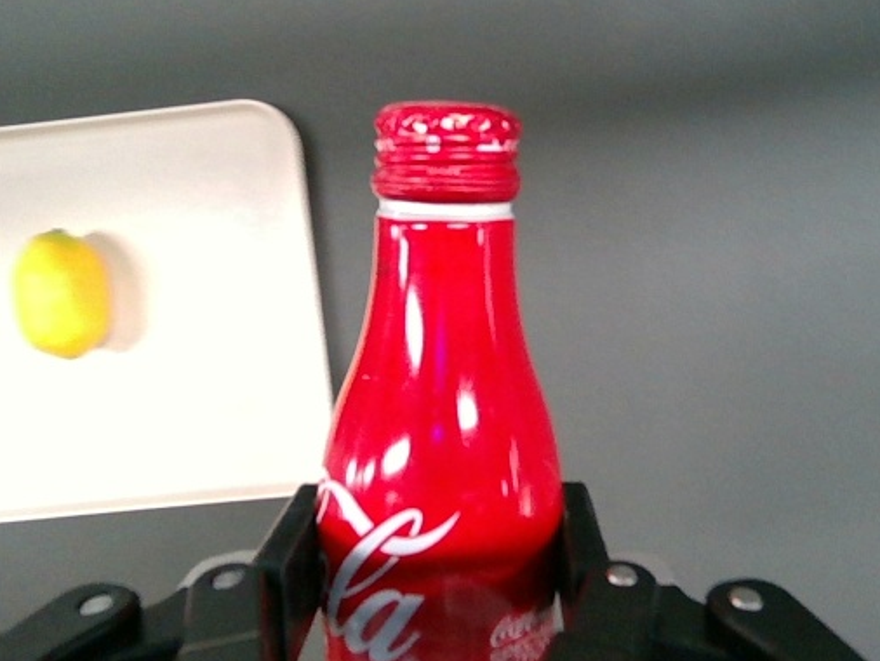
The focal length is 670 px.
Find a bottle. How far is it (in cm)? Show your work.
Position in the image: (439, 498)
Opposite edges: (338, 402), (545, 402)
Span in the image = 545 - 338 = 207 px
Physical span ~ 4.1 cm
Depth = focal length * physical span / span in the image = 670 * 4.1 / 207 = 13.3 cm
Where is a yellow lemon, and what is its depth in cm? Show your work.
Position in the image: (60, 277)
Opposite edges: (61, 230), (61, 357)
Span in the image = 357 - 230 = 127 px
Physical span ~ 8.1 cm
Depth = focal length * physical span / span in the image = 670 * 8.1 / 127 = 42.7 cm
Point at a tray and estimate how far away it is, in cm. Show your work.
Position in the image: (202, 399)
Opposite edges: (89, 119), (125, 509)
Span in the image = sqrt((125 - 89)**2 + (509 - 119)**2) = 392 px
Physical span ~ 26.6 cm
Depth = focal length * physical span / span in the image = 670 * 26.6 / 392 = 45.5 cm
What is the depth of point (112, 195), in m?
0.446
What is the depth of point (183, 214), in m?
0.446
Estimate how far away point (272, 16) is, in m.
0.438
